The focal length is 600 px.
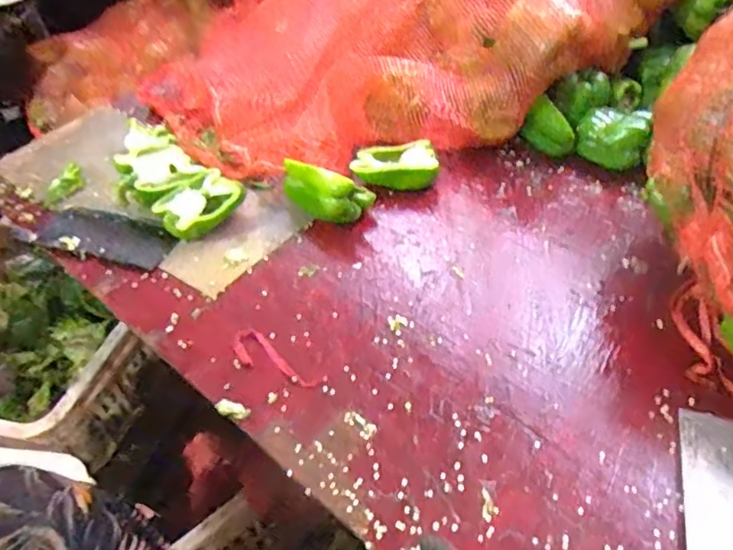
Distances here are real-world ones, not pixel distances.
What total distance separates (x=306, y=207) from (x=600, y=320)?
368 mm

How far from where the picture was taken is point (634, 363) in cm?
56.0

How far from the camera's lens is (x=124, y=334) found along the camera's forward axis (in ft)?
2.682

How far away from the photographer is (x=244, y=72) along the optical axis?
39.57 inches

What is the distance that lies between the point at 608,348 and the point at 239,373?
1.198ft

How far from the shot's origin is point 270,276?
0.694m

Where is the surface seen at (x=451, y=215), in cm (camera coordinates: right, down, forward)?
(10.6, -7.0, 74.5)

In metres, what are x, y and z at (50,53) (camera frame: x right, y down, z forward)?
(-0.977, -0.680, 2.103)

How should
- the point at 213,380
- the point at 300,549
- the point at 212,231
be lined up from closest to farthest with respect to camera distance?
the point at 213,380
the point at 300,549
the point at 212,231

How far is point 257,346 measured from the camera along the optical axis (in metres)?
0.622

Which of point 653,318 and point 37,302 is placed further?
point 37,302

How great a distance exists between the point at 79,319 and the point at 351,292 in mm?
510

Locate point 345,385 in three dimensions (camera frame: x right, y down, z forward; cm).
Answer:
(-1.9, 10.7, 57.5)

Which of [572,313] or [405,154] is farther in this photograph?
[405,154]

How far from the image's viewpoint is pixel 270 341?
0.626m

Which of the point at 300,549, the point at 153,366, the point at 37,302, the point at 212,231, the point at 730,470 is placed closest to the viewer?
the point at 730,470

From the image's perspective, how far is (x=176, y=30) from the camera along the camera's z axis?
1.719m

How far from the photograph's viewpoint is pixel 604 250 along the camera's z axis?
67.9 cm

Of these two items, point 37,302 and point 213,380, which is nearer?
point 213,380

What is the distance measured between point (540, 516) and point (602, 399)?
5.31 inches

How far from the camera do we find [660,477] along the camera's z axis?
1.560 feet

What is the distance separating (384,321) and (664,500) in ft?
1.032

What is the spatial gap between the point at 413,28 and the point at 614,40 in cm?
29.6
